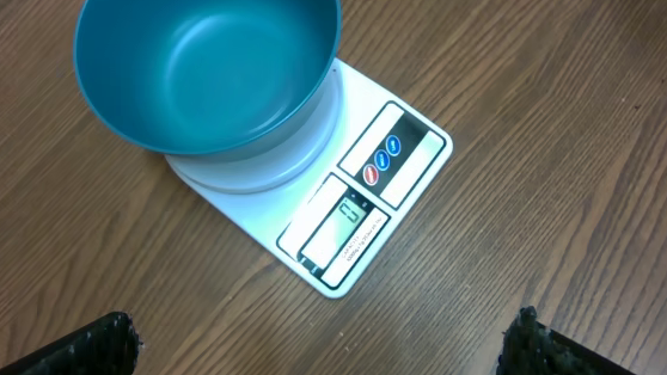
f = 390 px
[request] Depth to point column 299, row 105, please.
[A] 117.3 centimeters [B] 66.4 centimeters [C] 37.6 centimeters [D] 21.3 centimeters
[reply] D
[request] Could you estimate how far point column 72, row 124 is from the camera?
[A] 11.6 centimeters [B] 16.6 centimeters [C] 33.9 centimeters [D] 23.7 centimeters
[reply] C
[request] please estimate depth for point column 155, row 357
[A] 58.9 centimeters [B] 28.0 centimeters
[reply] B
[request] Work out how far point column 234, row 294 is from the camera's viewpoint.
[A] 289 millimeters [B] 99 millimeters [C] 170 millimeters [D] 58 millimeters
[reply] A
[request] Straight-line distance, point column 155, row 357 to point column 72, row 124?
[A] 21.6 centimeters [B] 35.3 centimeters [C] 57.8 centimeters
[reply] A
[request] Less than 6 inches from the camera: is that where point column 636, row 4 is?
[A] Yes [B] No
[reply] B
